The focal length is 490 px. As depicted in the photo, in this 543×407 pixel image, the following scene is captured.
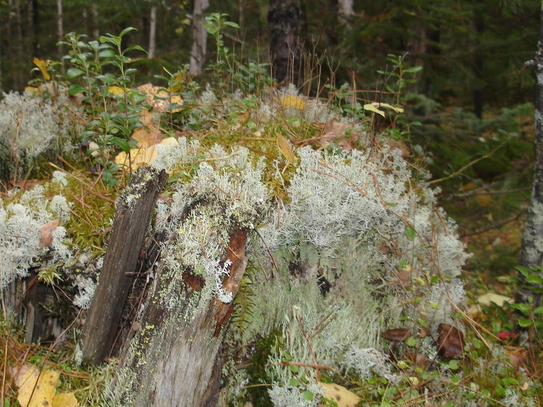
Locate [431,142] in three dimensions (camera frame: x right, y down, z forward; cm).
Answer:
(164, -64, 529)

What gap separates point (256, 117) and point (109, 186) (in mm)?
947

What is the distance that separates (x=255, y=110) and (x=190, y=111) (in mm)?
468

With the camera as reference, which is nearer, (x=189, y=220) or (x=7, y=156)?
(x=189, y=220)

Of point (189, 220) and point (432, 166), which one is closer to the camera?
point (189, 220)

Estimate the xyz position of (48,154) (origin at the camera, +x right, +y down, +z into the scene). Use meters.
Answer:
(-1.41, -0.31, 2.96)

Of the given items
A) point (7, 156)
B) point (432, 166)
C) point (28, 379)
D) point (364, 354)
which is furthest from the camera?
point (432, 166)

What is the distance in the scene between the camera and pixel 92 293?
228 cm

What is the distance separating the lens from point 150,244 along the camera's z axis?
219cm

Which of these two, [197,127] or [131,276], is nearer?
[131,276]

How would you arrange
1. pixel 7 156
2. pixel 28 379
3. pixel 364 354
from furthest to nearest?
pixel 7 156
pixel 364 354
pixel 28 379

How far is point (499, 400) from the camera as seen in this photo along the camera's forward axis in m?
2.49

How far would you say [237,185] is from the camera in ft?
7.33

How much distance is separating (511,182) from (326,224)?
330cm

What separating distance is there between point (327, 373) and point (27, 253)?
151 cm

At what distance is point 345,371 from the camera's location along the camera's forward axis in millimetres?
2452

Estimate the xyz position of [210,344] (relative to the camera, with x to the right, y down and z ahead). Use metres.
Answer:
(-0.25, 0.57, 2.03)

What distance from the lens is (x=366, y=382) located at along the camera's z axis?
239cm

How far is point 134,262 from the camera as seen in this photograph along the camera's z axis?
2.13 metres

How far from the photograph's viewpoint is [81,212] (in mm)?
2460

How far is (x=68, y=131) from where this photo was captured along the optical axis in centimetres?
299

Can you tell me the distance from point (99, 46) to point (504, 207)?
14.0ft

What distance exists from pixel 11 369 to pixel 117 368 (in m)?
0.49
